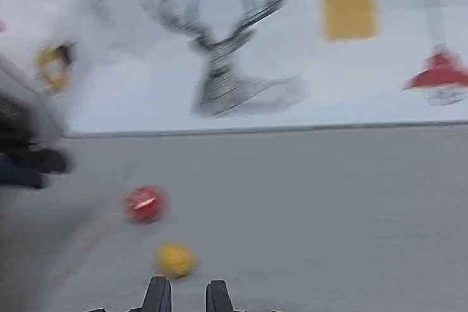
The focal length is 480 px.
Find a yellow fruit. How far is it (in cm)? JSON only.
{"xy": [176, 259], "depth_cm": 35.5}
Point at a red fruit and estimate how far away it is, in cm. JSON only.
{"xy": [145, 205], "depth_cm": 40.4}
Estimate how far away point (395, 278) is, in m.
0.30
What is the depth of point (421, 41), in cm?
45.1
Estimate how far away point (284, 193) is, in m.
0.40
